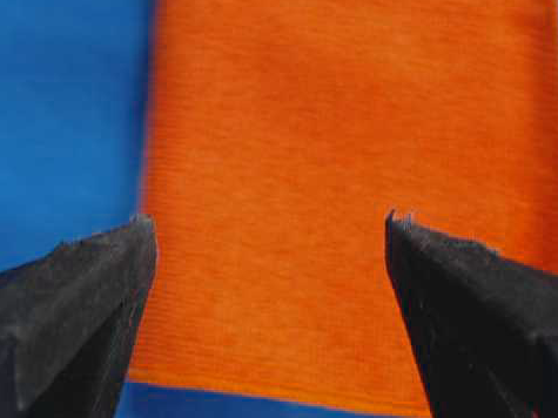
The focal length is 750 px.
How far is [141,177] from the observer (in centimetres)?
25.4

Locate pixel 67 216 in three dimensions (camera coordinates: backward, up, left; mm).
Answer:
(-248, -3, 71)

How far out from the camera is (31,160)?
0.251m

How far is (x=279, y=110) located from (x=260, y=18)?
3.6 centimetres

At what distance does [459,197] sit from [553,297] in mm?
169

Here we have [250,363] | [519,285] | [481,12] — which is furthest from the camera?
[481,12]

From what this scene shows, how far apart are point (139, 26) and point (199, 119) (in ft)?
0.149

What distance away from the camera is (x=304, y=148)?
256 millimetres

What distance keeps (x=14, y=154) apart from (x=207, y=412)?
108 mm

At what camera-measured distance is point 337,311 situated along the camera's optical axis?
0.243 m

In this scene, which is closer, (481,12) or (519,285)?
(519,285)

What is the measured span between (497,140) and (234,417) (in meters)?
0.133

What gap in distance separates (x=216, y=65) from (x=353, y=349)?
0.353ft

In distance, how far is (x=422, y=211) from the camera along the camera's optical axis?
257mm

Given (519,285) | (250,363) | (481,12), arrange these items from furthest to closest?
1. (481,12)
2. (250,363)
3. (519,285)

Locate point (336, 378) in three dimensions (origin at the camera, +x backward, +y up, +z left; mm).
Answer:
(-236, -53, -18)

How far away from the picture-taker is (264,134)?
25.6 centimetres

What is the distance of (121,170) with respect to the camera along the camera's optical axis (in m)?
0.254

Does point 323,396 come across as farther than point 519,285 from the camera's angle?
Yes

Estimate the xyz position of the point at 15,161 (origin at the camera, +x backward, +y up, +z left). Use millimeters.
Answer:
(-251, 16, 89)

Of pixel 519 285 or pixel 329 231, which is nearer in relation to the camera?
pixel 519 285

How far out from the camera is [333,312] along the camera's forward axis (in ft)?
0.796

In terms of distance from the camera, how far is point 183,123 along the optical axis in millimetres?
254
